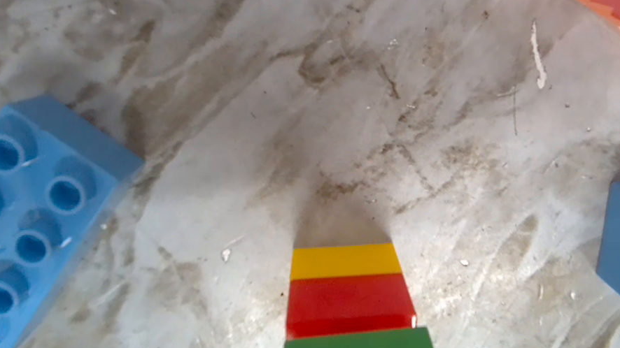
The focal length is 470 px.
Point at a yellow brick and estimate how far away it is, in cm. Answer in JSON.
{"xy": [328, 263], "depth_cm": 13.8}
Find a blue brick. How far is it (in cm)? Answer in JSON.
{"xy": [34, 196], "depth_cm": 11.9}
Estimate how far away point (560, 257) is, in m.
0.158
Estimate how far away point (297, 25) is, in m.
0.134
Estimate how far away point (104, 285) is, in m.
0.145
